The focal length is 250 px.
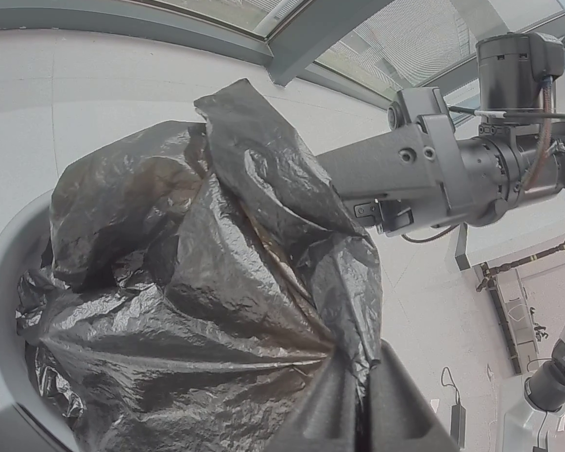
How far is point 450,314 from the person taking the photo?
1.25m

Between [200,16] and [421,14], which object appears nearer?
[200,16]

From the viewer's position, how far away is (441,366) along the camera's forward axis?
0.96 meters

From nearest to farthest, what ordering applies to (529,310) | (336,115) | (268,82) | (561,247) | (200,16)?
(200,16), (268,82), (336,115), (561,247), (529,310)

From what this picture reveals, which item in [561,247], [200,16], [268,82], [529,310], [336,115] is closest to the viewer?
[200,16]

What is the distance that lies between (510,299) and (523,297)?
181 millimetres

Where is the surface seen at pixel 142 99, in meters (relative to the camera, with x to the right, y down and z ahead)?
(-0.304, -0.251, 0.481)

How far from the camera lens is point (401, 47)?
105.9 centimetres

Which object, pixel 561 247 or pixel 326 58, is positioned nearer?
pixel 326 58

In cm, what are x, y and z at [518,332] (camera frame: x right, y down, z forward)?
(316.8, 160.1, 238.7)

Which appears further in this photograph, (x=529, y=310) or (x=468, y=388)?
(x=529, y=310)

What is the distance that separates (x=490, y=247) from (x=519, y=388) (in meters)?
1.83

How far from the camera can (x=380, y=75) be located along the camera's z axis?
1.30m

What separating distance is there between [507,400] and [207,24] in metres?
1.14

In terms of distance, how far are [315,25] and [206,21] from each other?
1.066ft

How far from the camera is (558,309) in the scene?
6.394 feet

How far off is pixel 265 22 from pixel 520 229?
235.2 centimetres

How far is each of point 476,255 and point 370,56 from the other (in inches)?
68.92

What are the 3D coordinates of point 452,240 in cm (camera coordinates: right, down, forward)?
(143.7, 14.1, 183.6)

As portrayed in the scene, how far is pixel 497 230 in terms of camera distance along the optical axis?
1703 mm

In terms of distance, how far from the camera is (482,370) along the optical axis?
1.43 m

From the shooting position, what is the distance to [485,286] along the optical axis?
2318 mm

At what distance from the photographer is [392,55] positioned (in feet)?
3.67
